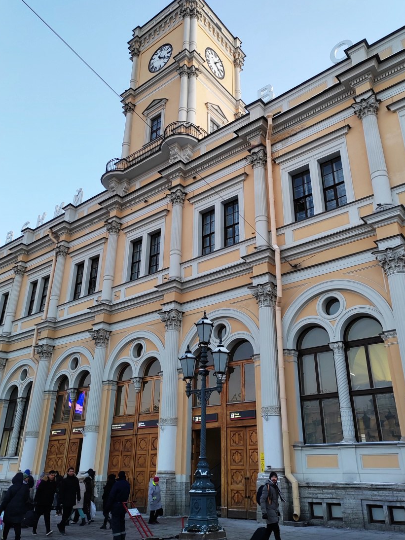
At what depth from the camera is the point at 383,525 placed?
11.0 meters

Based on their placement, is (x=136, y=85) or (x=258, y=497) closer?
(x=258, y=497)

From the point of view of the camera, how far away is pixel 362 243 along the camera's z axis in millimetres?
13973

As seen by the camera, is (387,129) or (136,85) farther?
(136,85)

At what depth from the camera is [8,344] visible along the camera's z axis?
26.3m

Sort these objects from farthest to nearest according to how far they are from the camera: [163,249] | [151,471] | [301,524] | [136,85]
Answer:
[136,85]
[163,249]
[151,471]
[301,524]

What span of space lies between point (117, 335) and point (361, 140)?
12.7 metres

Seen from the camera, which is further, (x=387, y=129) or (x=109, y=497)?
(x=387, y=129)

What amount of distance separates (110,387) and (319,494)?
10.2m

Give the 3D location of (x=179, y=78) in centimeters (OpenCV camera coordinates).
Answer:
(-122, -1032, 2473)

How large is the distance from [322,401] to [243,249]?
6.08 m

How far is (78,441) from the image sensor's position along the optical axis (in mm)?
20179

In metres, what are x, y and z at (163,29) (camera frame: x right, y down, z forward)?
(-2.41, -14.70, 28.03)

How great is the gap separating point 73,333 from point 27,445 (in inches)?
211

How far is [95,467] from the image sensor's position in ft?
60.4

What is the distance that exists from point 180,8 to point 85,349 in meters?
20.5

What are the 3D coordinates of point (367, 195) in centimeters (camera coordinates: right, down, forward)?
(515, -232, 1426)

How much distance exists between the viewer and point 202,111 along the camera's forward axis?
24564 millimetres

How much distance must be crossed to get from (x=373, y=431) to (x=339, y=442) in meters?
1.00

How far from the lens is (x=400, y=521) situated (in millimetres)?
10861

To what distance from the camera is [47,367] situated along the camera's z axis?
2287 centimetres

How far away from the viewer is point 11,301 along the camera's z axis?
91.0 feet

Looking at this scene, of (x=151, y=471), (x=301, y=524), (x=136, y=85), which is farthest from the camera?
(x=136, y=85)
